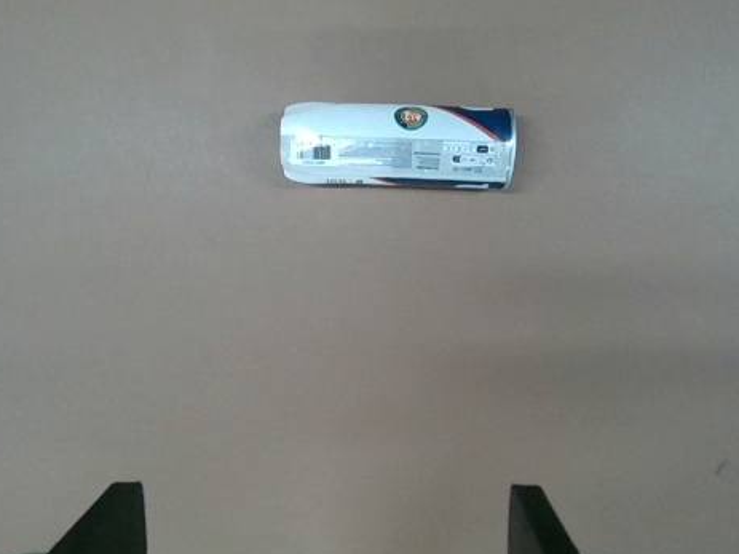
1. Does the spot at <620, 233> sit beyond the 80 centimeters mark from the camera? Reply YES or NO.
NO.
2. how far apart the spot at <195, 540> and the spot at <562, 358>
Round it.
45 centimeters.
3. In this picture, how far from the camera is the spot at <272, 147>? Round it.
63 centimeters.
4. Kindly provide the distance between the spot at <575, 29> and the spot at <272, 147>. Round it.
32 centimeters.
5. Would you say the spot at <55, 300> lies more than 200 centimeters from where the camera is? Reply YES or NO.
NO.
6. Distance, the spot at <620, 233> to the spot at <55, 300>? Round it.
59 centimeters.
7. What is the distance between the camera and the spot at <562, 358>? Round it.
64 centimeters.
